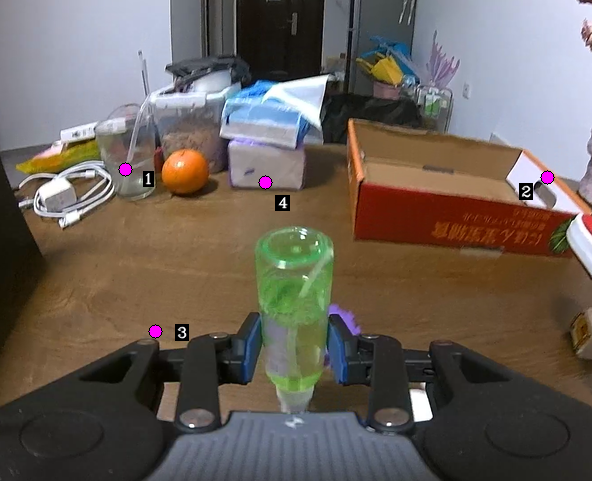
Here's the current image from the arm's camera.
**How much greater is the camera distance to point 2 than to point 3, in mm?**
158

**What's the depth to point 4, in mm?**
446

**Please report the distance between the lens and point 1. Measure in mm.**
401

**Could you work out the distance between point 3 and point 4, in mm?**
257

